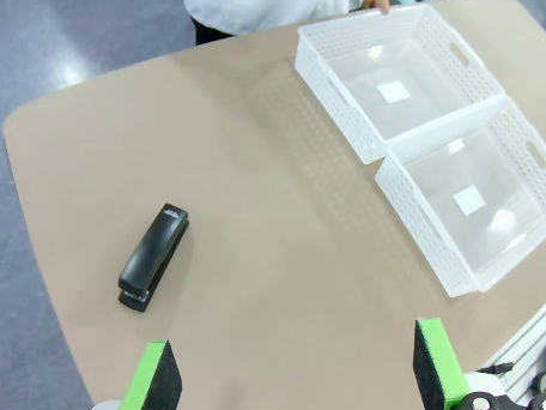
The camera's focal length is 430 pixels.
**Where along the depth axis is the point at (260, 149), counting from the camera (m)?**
0.571m

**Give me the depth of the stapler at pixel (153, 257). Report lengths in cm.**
42.7cm

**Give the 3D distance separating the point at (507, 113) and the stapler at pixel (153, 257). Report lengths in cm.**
58.5cm

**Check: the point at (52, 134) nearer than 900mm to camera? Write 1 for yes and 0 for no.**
1

